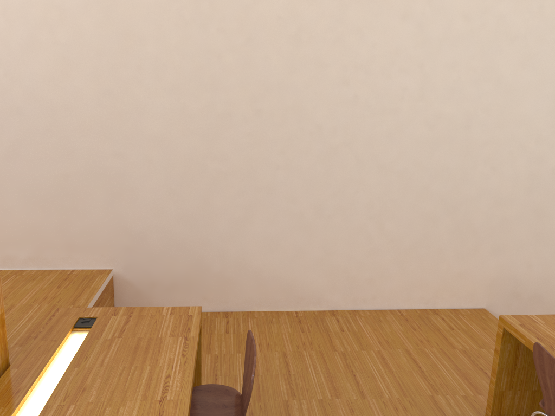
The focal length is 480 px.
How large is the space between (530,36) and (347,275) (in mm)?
2371

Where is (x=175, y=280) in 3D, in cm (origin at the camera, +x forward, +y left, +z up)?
(389, 83, -59)

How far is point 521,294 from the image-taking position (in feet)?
13.9

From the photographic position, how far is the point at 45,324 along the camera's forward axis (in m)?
2.36

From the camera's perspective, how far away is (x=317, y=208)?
387 cm

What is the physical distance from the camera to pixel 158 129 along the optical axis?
361 cm

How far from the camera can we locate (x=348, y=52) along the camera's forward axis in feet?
11.9

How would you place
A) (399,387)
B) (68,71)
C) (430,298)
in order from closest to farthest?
(399,387)
(68,71)
(430,298)

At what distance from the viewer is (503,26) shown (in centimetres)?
370

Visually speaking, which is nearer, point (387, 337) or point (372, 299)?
point (387, 337)

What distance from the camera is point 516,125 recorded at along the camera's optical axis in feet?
12.8

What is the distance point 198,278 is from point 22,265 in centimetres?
136

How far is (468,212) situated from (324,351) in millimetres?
1709

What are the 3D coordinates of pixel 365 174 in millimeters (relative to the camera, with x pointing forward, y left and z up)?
(3850, -701, 267)

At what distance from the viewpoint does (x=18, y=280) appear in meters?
3.52

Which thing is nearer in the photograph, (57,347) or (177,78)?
(57,347)

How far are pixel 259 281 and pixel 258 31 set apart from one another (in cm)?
195

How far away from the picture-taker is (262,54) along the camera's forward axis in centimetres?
357

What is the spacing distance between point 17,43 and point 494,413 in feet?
12.8

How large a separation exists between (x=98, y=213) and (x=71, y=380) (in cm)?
199

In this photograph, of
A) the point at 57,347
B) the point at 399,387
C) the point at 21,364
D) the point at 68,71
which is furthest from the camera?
the point at 68,71

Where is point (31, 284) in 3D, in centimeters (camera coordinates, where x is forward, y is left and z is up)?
(345, 177, -55)

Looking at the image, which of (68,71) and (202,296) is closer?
(68,71)
